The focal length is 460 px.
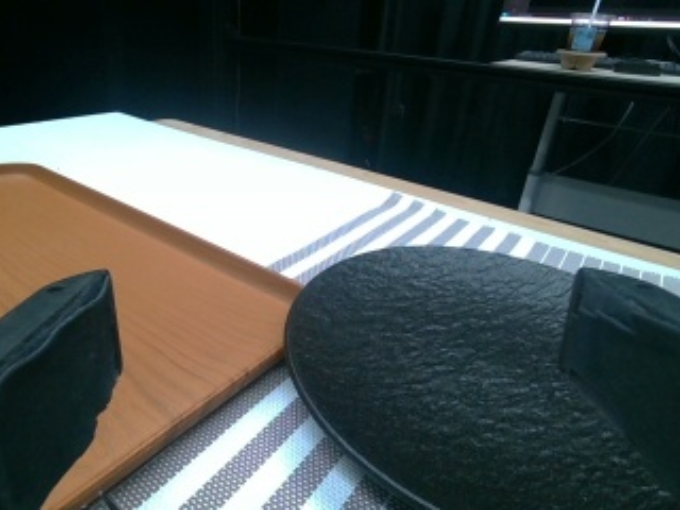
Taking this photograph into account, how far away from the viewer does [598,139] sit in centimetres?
173.8

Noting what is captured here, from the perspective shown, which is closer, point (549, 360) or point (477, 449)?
point (477, 449)

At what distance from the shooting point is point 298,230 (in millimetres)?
376

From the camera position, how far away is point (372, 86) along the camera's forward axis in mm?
1702

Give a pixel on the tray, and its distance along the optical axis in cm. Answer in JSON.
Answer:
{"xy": [9, 243], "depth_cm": 30.4}

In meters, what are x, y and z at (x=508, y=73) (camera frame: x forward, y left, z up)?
(1.125, -0.396, 0.429)

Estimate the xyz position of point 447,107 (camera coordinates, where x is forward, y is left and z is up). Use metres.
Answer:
(1.982, -0.445, 0.620)

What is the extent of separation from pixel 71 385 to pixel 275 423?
0.463ft

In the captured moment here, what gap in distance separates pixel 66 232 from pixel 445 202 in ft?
1.16

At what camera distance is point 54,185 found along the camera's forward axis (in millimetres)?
397

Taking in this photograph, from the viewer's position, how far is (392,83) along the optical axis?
1708mm

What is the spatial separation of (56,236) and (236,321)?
0.556 ft

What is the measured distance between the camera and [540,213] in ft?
5.57

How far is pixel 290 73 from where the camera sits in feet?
5.70

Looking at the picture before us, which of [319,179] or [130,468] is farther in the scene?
[319,179]

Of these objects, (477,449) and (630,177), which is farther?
(630,177)

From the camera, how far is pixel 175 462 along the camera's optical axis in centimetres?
17.4

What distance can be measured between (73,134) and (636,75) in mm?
1244
